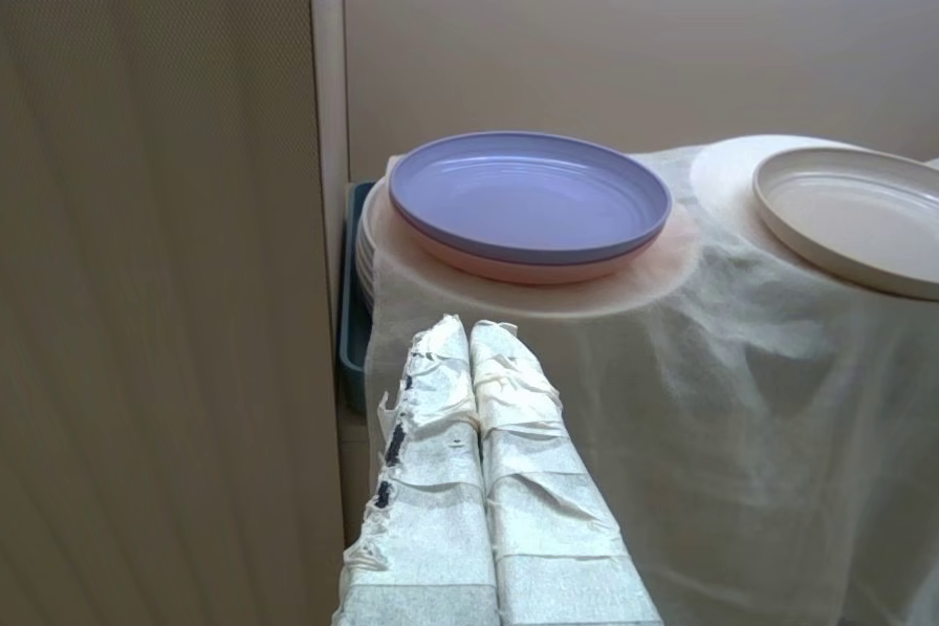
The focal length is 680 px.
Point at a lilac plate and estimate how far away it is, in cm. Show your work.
Position in the image: (523, 197)
Endpoints: (390, 191), (671, 205)
Size in the image = √((671 - 390)² + (205 - 191)²) = 281 px
Physical size ≈ 19.2 cm
Depth = focal length × physical size / size in the image = 680 × 19.2 / 281 = 46.5 cm
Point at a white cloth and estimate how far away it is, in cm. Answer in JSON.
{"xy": [826, 426], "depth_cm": 44.7}
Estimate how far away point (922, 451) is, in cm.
46.7
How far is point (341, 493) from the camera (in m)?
0.46
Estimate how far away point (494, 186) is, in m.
0.51
